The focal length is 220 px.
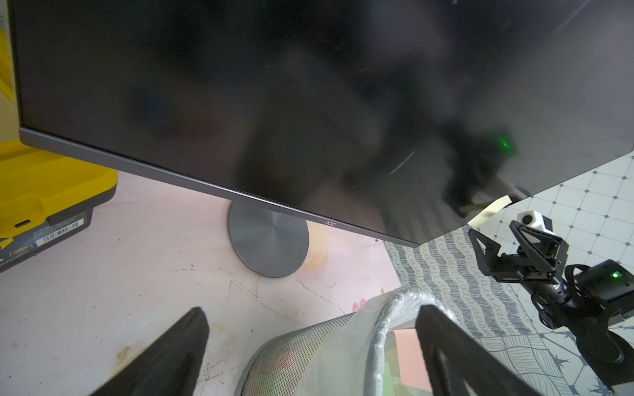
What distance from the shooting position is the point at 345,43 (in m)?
0.138

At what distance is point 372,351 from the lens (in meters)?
0.174

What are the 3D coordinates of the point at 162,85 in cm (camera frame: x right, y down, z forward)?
(-9.5, -6.4, 14.0)

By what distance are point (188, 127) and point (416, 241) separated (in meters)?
0.486

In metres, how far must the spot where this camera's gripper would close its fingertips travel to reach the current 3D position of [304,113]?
0.135

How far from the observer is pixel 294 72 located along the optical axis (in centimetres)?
14.7

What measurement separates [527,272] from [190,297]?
58.1 cm

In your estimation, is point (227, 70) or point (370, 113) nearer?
point (227, 70)

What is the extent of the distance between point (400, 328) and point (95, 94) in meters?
0.371

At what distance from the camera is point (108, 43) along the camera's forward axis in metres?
0.118

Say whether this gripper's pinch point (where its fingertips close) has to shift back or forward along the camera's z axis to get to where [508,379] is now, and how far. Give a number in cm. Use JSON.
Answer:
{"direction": "back", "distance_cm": 3.6}

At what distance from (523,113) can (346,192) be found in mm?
190

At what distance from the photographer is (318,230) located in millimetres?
586

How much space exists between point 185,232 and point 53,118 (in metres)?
0.262

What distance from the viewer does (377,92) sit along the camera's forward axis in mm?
171

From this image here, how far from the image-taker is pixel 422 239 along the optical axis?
0.492 m

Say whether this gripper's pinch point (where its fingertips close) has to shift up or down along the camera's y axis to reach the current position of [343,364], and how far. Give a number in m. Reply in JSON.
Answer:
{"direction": "down", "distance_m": 0.083}

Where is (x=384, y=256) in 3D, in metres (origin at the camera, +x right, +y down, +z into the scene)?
(0.234, 0.194, 0.732)

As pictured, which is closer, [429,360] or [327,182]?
[429,360]

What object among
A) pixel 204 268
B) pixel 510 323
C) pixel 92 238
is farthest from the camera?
pixel 510 323

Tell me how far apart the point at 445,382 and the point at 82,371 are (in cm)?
36.7

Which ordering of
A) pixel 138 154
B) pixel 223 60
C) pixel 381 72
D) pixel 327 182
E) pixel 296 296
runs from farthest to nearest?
1. pixel 296 296
2. pixel 327 182
3. pixel 138 154
4. pixel 381 72
5. pixel 223 60

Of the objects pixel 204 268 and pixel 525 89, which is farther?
pixel 204 268

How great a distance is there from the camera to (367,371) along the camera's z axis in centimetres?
16.6

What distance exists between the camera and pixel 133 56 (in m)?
0.125

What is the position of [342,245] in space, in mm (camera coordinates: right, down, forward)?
(80, 137, 620)

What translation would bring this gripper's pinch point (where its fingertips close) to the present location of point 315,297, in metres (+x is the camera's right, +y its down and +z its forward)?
(0.004, 0.162, 0.391)
